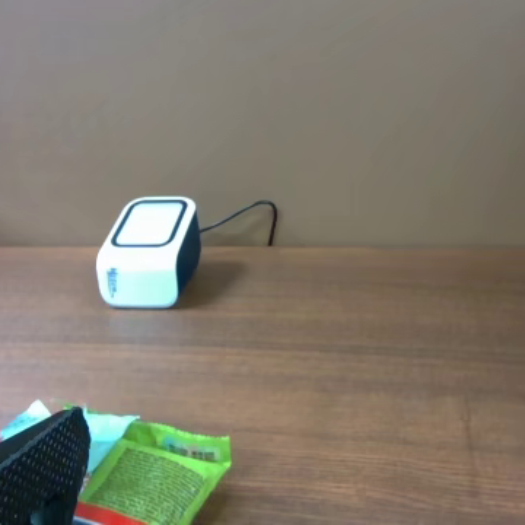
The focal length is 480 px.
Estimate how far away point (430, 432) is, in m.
0.334
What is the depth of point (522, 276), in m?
0.531
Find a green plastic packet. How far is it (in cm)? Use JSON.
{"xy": [162, 468], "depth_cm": 26.8}
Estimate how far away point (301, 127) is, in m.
0.574
